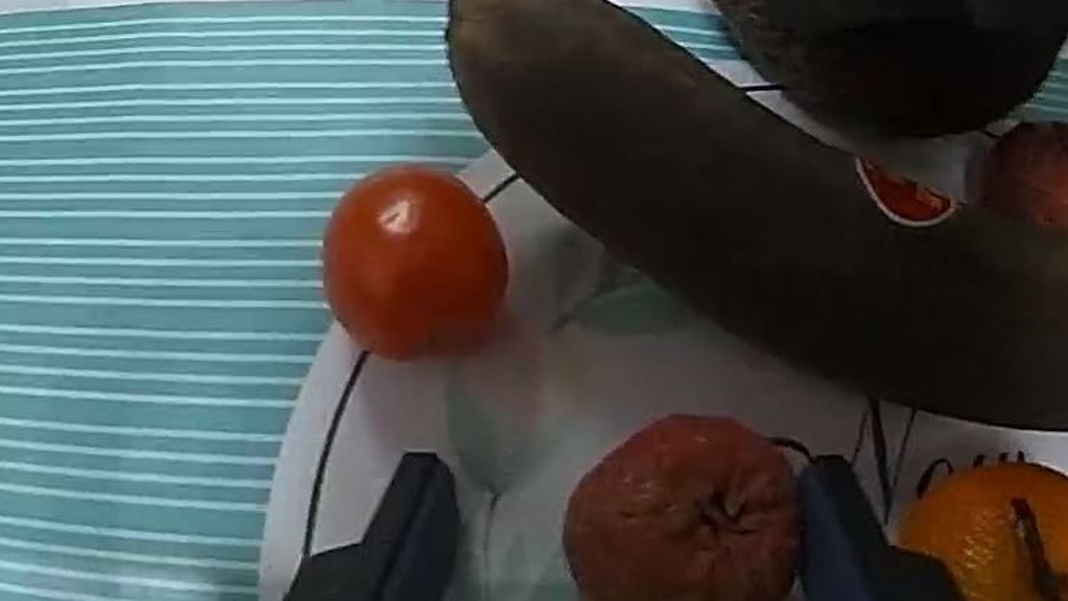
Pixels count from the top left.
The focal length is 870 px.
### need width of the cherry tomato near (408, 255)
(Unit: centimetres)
The true width of the cherry tomato near (408, 255) is 2.7 cm.

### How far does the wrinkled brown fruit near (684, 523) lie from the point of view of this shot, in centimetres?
The range from the camera to the wrinkled brown fruit near (684, 523) is 10.4 cm.

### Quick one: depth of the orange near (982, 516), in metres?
The estimated depth of the orange near (982, 516) from the camera is 0.109 m.

